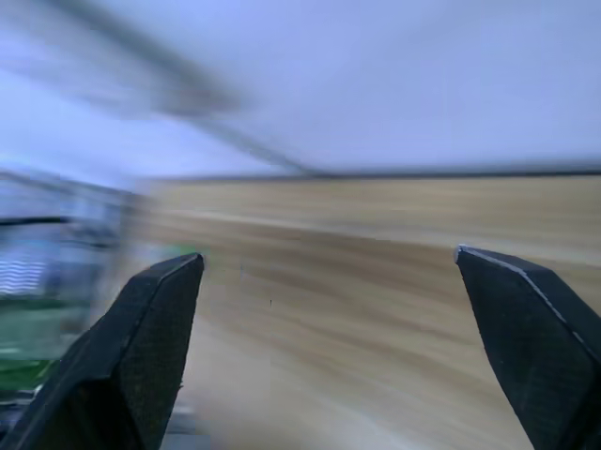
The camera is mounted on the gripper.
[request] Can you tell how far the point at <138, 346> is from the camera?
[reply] I'd say 6.2 cm.
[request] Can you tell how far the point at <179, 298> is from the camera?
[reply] I'd say 8.3 cm.
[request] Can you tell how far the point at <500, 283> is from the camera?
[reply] I'd say 8.1 cm.
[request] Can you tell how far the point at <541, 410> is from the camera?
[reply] I'd say 6.7 cm.
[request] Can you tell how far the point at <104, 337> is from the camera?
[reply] I'd say 6.1 cm.
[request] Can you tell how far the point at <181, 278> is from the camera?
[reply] I'd say 8.6 cm.
